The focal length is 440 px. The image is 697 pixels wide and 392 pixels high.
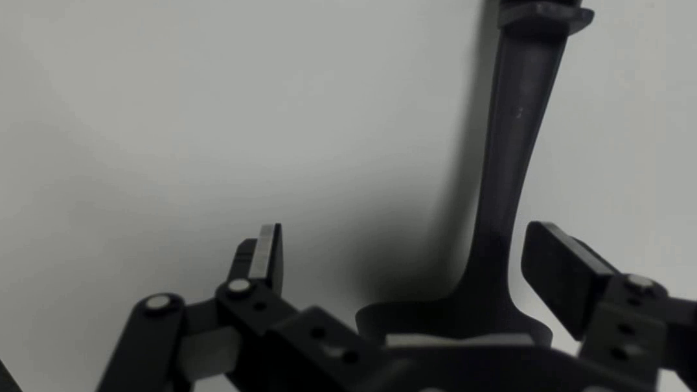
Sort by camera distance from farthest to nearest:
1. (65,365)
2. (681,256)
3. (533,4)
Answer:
(65,365) > (681,256) > (533,4)

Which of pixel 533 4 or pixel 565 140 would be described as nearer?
pixel 533 4

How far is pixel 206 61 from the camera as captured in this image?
213mm

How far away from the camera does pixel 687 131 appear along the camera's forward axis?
221 millimetres

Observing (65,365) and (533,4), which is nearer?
(533,4)

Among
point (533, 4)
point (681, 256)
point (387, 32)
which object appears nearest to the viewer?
point (533, 4)

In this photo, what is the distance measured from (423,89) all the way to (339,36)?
0.156 feet

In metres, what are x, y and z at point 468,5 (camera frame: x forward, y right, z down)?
(0.201, 0.053, -0.085)

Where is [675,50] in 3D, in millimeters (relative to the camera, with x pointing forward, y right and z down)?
(207, 145, -65)

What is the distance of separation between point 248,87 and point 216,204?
0.223ft

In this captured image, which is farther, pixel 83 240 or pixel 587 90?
pixel 83 240

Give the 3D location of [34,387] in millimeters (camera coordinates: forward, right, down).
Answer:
(299, -220, 134)

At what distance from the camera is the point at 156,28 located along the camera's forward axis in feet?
0.683

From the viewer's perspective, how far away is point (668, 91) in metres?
0.214

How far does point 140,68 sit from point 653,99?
0.246m

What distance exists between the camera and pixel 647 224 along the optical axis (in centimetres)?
23.8

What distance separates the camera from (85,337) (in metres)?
0.281

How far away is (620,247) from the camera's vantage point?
24.4cm

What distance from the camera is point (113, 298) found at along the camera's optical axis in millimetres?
268

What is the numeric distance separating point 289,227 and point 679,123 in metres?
0.196

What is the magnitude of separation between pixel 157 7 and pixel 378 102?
0.115 metres

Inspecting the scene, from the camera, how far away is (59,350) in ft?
0.938

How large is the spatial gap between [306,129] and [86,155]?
4.84 inches
